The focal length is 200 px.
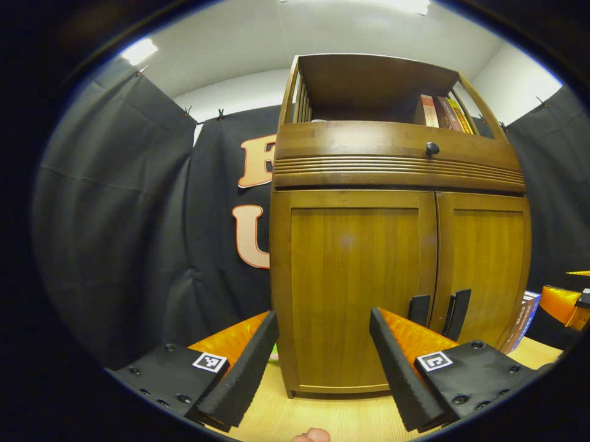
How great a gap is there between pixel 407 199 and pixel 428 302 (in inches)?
7.57

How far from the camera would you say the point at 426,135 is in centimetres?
28.4

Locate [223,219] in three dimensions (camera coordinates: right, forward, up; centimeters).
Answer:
(-34.6, 90.5, 0.9)

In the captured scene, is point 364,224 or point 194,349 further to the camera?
point 364,224

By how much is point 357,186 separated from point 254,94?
1.19m

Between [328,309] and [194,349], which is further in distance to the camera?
[328,309]

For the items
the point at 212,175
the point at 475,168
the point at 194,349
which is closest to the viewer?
the point at 194,349

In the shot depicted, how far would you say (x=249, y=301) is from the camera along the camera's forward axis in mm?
864

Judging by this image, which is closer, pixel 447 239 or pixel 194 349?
pixel 194 349

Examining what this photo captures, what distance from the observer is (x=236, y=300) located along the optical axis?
0.88 metres

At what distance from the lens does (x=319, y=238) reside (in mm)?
299

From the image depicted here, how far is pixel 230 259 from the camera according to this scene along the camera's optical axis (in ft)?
2.90

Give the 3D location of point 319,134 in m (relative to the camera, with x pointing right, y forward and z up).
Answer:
(0.040, 0.330, 0.183)

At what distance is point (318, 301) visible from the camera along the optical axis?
0.29m

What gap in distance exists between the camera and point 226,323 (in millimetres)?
824

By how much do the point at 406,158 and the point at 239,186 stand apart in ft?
2.51

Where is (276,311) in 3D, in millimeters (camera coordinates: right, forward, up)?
(-35, 298, -172)

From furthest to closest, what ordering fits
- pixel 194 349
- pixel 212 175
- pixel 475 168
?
pixel 212 175
pixel 475 168
pixel 194 349

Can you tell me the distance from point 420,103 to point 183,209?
1.07 meters

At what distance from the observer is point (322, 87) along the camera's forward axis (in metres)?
0.58

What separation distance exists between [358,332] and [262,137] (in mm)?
988

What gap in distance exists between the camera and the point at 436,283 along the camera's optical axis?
0.826 ft

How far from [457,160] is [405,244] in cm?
22.1
